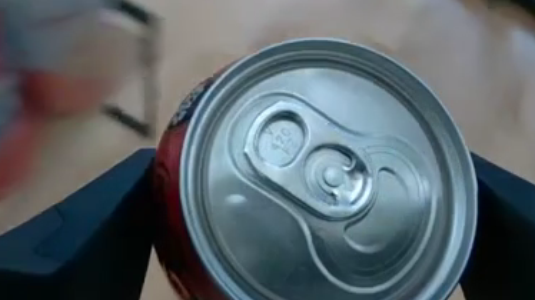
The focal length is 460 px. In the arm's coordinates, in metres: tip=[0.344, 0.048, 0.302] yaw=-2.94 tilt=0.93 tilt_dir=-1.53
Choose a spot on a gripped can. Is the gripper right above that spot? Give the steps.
Gripped can: at (313, 173)
Spot straight below the gripper: (282, 168)
Error right in the image ≈ -0.002 m
Error up in the image ≈ -0.012 m
Image right, in the arm's axes = (cos(yaw), sin(yaw)) = (cos(-2.94), sin(-2.94)) = (-0.980, -0.200)
Image up, in the arm's axes = (-sin(yaw), cos(yaw)) = (0.200, -0.980)
Move = error right · image right + error up · image up = -0.002 · (-0.980, -0.200) + (-0.012) · (0.200, -0.980) = (0.000, 0.012) m
New position = tip + move = (0.344, 0.048) + (0.000, 0.012) = (0.344, 0.060) m
Distance to move = √(0.000² + 0.012²) = 0.012 m
Lined up (within 0.02 m)? 0.012 < 0.02, so yes
